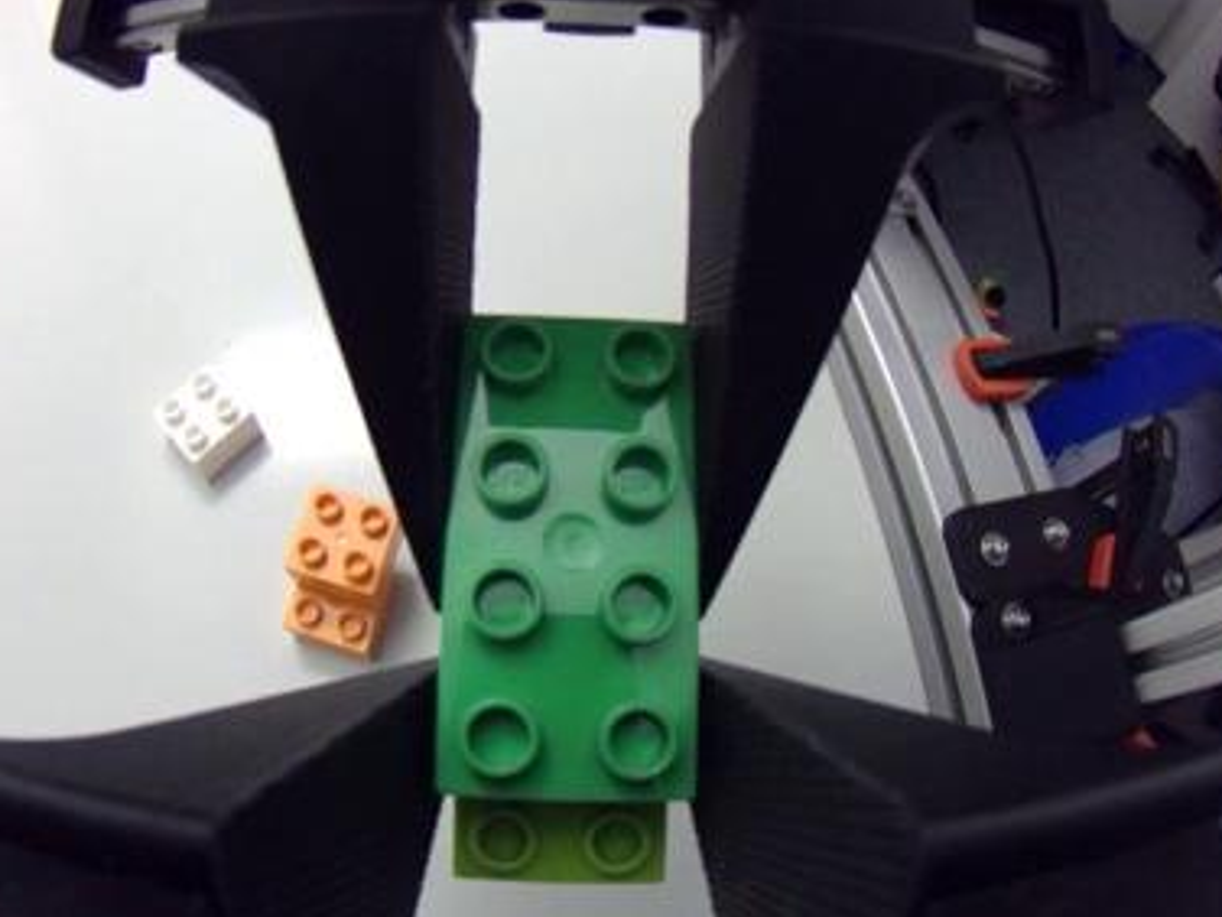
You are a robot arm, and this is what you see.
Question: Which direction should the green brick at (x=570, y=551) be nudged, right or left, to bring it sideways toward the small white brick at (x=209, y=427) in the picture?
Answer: left

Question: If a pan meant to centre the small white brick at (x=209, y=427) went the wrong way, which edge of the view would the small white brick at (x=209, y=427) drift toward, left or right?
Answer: left

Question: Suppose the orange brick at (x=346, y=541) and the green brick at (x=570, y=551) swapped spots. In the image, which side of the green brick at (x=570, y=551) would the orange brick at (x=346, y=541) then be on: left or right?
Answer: right

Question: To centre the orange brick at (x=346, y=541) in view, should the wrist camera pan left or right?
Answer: left

